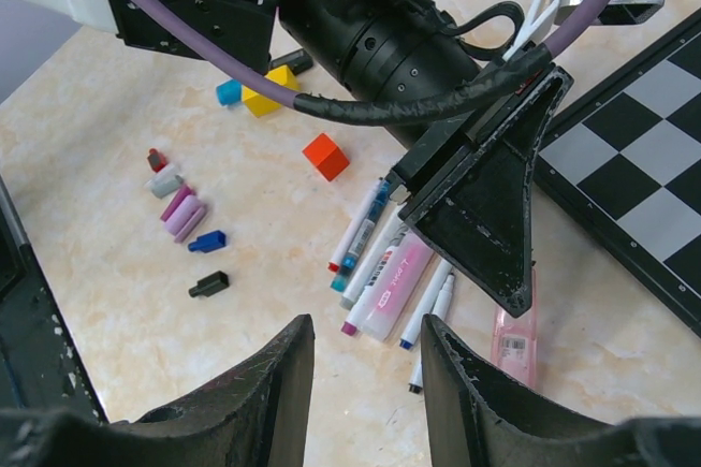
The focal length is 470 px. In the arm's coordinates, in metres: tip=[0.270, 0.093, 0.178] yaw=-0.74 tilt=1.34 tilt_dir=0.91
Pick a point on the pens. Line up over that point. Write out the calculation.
Pens: at (377, 275)
Spot straight below the gripper: (457, 405)
Gap right in the picture ≈ -0.050 m
Gap up in the picture ≈ 0.091 m
Picture right, in the arm's axes = (cos(yaw), sin(yaw)) = (cos(-0.74), sin(-0.74)) = (0.738, -0.674)
Picture up, in the arm's axes = (-sin(yaw), cos(yaw)) = (0.674, 0.738)
Move = gap right × picture right + gap up × picture up = -0.050 × (0.738, -0.674) + 0.091 × (0.674, 0.738) = (0.024, 0.101) m
Goal = tip + move = (0.270, 0.093) + (0.024, 0.101) = (0.294, 0.194) m
Length of the move = √(0.024² + 0.101²) = 0.104 m
Lined up to begin with (within 0.02 m)? 0.104 ≥ 0.02, so no
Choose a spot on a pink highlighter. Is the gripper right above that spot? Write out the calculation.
Pink highlighter: at (516, 346)
Spot straight below the gripper: (457, 405)
Gap right in the picture ≈ 0.041 m
Gap up in the picture ≈ 0.032 m
Picture right, in the arm's axes = (cos(yaw), sin(yaw)) = (cos(-0.74), sin(-0.74)) = (0.738, -0.674)
Picture up, in the arm's axes = (-sin(yaw), cos(yaw)) = (0.674, 0.738)
Move = gap right × picture right + gap up × picture up = 0.041 × (0.738, -0.674) + 0.032 × (0.674, 0.738) = (0.052, -0.004) m
Goal = tip + move = (0.270, 0.093) + (0.052, -0.004) = (0.322, 0.089) m
Length of the move = √(0.052² + (-0.004)²) = 0.052 m
Lined up (within 0.02 m)? 0.052 ≥ 0.02, so no
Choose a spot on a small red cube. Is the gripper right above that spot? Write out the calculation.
Small red cube: at (325, 156)
Spot straight below the gripper: (457, 405)
Gap right in the picture ≈ -0.087 m
Gap up in the picture ≈ 0.196 m
Picture right, in the arm's axes = (cos(yaw), sin(yaw)) = (cos(-0.74), sin(-0.74)) = (0.738, -0.674)
Picture up, in the arm's axes = (-sin(yaw), cos(yaw)) = (0.674, 0.738)
Move = gap right × picture right + gap up × picture up = -0.087 × (0.738, -0.674) + 0.196 × (0.674, 0.738) = (0.068, 0.203) m
Goal = tip + move = (0.270, 0.093) + (0.068, 0.203) = (0.338, 0.296) m
Length of the move = √(0.068² + 0.203²) = 0.214 m
Lined up (within 0.02 m)? 0.214 ≥ 0.02, so no
